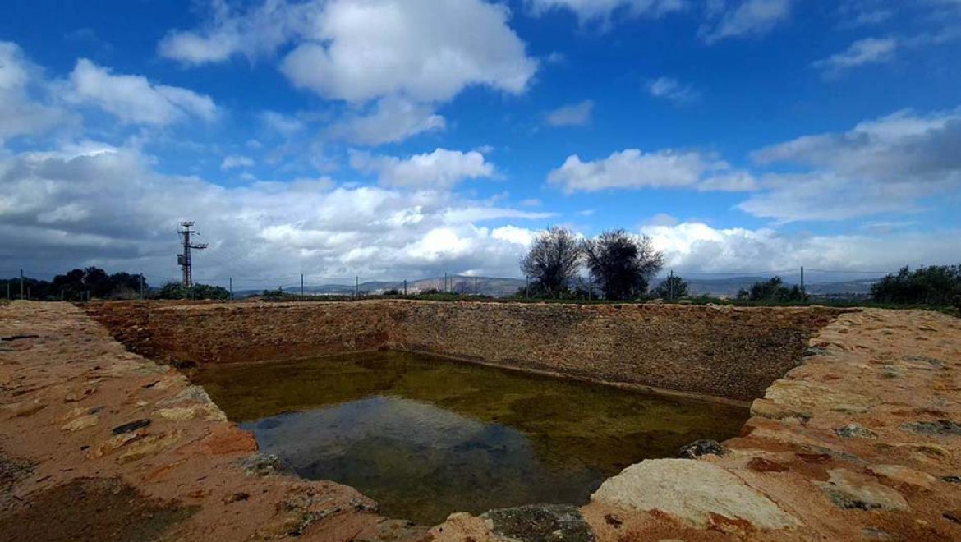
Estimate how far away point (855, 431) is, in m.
3.758
